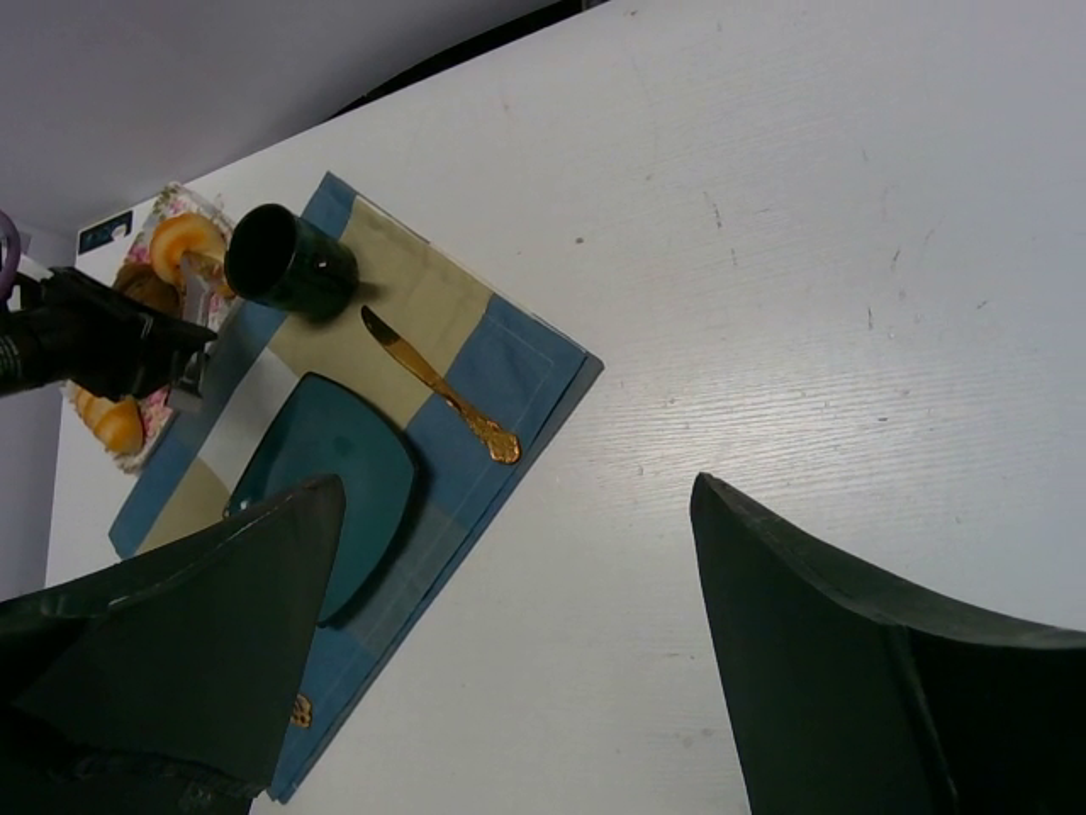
Prompt: So which is further, the bread at pixel (x=114, y=423) or the dark cup at pixel (x=307, y=281)?
Response: bread

Prompt: Edge to edge, how wide is the dark cup at pixel (x=307, y=281)? Report lengths in inches. Leave out the unit.
Response: 3.1

Prompt: What length does the dark cup at pixel (x=307, y=281) have? Report lengths in inches. Leave out the unit.
Response: 4.6

